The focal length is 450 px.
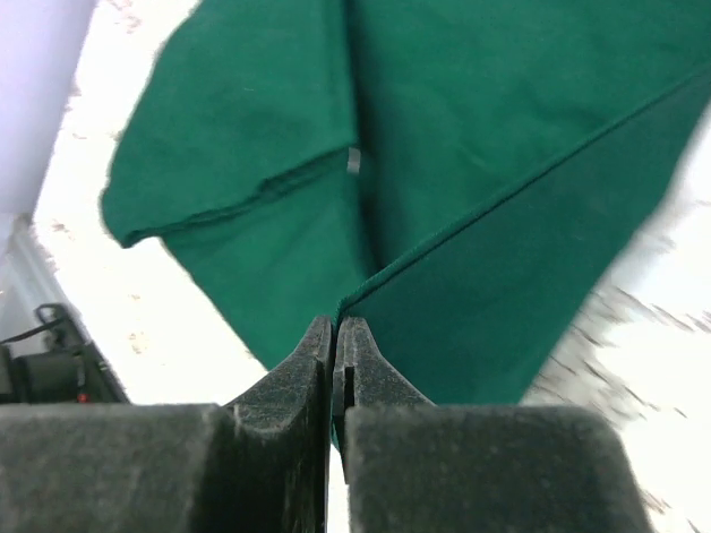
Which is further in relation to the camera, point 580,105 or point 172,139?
point 172,139

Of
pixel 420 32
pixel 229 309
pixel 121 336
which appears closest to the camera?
pixel 420 32

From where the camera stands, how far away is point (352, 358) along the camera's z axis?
4.03 inches

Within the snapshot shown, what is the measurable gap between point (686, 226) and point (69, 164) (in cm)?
66.1

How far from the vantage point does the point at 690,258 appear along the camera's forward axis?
0.690ft

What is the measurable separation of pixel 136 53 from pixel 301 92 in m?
0.32

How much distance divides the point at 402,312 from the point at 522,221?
57 millimetres

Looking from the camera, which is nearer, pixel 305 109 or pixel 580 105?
pixel 580 105

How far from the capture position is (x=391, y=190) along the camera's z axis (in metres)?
0.29

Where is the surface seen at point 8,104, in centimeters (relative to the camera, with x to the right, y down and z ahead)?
(-44.9, -20.9, 57.6)

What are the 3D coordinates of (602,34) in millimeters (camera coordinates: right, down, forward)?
(129, -121, 230)

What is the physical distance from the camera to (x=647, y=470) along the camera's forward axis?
219mm

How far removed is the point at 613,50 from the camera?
227 mm

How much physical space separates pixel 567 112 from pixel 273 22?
202mm

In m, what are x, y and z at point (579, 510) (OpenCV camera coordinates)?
(0.015, 0.016, 0.029)

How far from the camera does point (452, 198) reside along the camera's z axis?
27.4cm

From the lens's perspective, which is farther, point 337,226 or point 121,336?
point 121,336

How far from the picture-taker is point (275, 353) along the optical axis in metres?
0.31

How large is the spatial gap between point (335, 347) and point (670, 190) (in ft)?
0.65

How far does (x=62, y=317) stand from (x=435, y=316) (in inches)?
23.05

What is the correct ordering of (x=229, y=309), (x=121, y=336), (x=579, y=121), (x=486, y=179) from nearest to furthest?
(x=579, y=121) < (x=486, y=179) < (x=229, y=309) < (x=121, y=336)

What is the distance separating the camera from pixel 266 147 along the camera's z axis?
303 millimetres

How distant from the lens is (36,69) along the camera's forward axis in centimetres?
57.2
